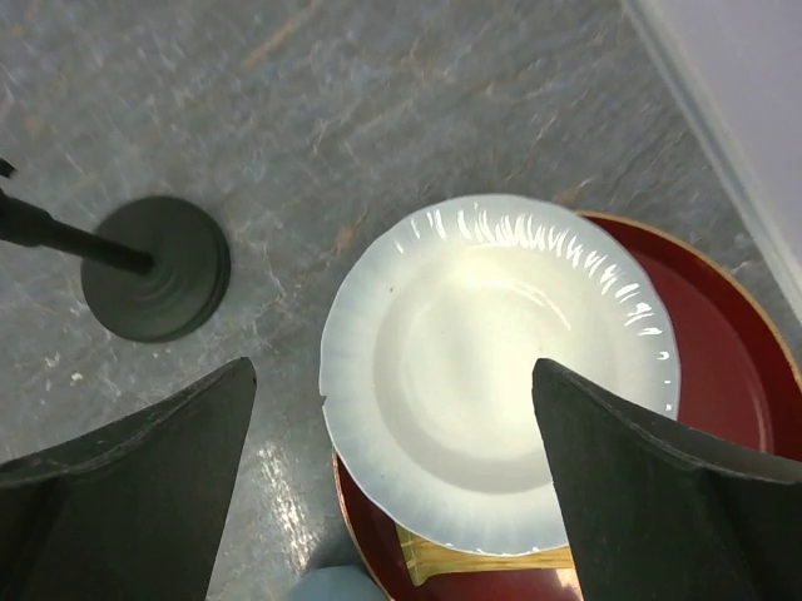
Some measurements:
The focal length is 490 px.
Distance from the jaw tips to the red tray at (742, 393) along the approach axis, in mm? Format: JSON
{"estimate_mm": 83}
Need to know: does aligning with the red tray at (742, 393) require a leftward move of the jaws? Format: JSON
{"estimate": false}
